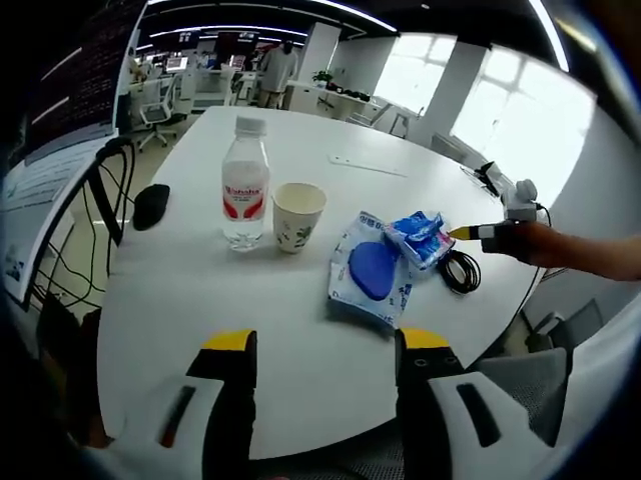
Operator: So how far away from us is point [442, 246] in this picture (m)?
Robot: roughly 0.337 m
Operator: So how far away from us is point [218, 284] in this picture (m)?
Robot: roughly 0.233 m
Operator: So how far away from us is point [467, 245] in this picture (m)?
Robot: roughly 0.481 m
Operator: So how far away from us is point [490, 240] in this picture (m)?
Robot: roughly 0.289 m
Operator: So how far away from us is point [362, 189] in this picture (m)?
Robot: roughly 0.501 m
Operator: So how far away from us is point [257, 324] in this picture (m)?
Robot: roughly 0.216 m
